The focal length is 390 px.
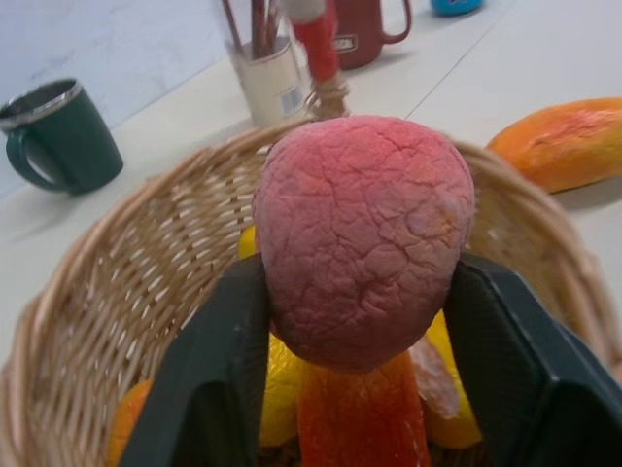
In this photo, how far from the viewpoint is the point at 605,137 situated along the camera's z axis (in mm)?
233

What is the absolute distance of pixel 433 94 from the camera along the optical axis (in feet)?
1.398

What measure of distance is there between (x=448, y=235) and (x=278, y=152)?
0.137 feet

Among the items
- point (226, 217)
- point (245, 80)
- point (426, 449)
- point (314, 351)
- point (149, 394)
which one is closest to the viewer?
point (149, 394)

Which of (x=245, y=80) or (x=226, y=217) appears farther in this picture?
(x=245, y=80)

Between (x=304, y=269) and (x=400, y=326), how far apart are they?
0.075 ft

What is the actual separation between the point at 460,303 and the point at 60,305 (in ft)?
0.506

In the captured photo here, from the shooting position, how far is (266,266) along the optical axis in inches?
3.32

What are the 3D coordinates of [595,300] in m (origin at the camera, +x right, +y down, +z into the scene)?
(0.087, 0.020, 0.115)

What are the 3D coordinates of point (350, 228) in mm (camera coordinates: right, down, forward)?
(8, -1, 78)

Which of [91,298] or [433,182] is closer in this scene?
[433,182]

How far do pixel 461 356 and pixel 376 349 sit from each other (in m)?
0.018

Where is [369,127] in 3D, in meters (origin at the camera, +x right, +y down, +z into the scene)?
(0.013, -0.024, 0.086)

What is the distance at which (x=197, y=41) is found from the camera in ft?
2.027

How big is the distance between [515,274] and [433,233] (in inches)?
0.68

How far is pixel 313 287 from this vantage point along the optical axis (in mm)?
79

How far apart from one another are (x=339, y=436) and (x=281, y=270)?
0.068m

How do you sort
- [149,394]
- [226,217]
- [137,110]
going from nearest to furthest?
[149,394] → [226,217] → [137,110]

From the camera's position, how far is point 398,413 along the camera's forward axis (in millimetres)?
119

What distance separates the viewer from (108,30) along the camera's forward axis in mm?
522

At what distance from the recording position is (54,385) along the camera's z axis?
5.73 inches

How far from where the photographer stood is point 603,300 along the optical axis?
4.51 inches

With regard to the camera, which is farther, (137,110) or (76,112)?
(137,110)
